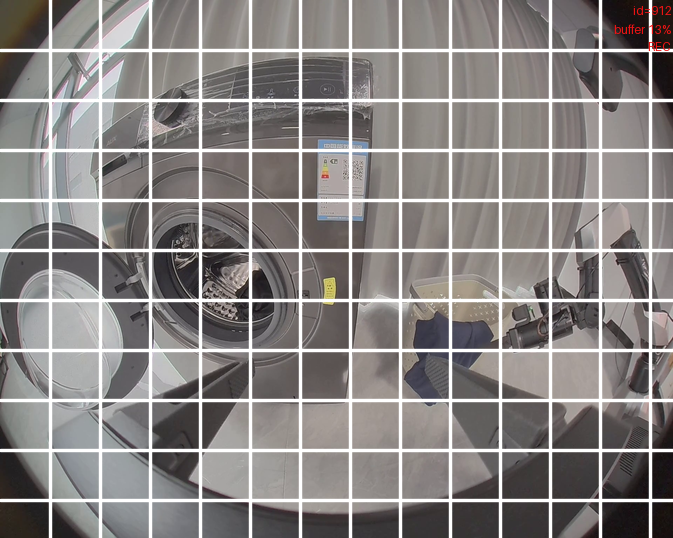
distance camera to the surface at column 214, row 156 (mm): 202
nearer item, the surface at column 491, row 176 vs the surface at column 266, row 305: surface at column 266, row 305
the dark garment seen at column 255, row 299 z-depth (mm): 484
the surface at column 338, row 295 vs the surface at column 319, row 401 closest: surface at column 338, row 295
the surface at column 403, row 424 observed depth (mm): 459
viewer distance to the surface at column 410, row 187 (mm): 783
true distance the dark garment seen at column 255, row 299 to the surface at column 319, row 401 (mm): 390
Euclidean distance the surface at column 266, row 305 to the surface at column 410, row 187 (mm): 793
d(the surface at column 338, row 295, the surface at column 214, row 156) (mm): 294
